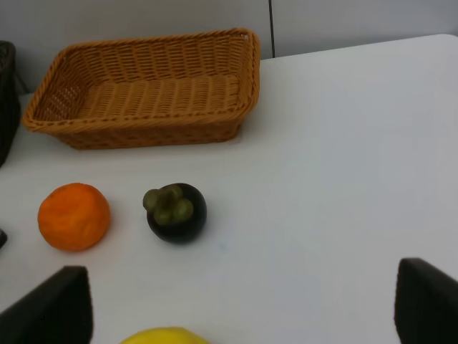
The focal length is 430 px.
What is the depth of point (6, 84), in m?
0.61
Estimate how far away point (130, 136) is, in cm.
54.1
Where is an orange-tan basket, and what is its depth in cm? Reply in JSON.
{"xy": [143, 125], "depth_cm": 50.1}
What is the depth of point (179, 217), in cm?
42.1
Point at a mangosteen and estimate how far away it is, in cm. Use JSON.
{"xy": [176, 211], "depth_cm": 42.1}
